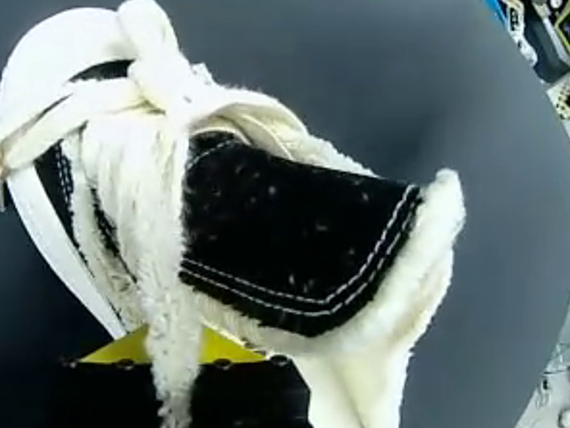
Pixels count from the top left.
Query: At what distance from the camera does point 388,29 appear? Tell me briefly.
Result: 321 millimetres from the camera.
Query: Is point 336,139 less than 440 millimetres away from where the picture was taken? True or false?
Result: true
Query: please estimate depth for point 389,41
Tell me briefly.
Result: Roughly 315 millimetres from the viewpoint.
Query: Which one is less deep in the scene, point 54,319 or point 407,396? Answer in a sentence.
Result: The closer one is point 54,319.
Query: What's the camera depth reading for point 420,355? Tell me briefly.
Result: About 234 millimetres.
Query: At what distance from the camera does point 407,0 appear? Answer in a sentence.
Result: That's 359 millimetres.
